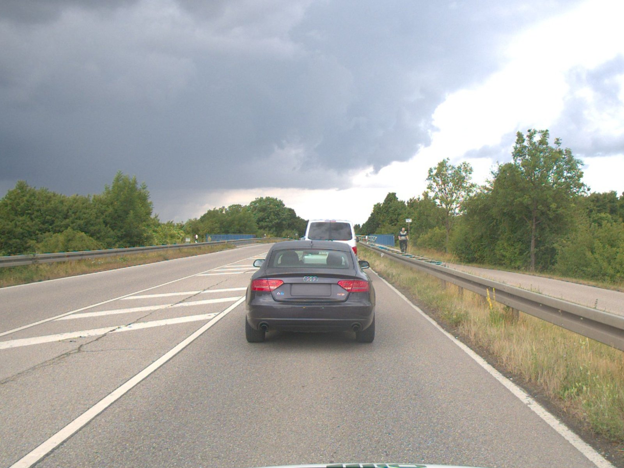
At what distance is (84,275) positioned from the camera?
2305 centimetres

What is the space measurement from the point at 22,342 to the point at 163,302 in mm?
5231

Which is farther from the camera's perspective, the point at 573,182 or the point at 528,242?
the point at 528,242

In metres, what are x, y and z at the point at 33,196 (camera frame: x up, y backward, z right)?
(2.17, -39.23, -16.96)

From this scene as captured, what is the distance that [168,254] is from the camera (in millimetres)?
37123

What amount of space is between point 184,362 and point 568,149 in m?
23.1

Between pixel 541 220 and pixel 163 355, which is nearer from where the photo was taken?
pixel 163 355

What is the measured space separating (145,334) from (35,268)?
1324 cm

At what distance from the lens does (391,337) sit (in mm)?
9420

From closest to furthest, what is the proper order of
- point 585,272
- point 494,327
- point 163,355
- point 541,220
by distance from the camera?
point 163,355
point 494,327
point 585,272
point 541,220

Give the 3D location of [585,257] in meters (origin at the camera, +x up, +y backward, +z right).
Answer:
(-0.83, -22.84, 10.13)

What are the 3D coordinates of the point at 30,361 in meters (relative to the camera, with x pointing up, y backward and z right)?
(-1.45, -7.72, -3.36)

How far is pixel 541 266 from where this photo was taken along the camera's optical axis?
28201 millimetres

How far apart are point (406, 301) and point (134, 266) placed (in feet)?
58.2

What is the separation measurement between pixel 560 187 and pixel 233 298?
665 inches

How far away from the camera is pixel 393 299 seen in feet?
49.0

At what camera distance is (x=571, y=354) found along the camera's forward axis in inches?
245

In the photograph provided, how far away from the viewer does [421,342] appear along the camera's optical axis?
8.92m

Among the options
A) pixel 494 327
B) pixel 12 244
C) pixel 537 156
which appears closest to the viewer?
pixel 494 327

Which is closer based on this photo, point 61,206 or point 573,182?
point 573,182

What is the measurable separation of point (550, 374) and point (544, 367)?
0.21 m

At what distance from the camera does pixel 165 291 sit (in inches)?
657

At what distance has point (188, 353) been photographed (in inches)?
321
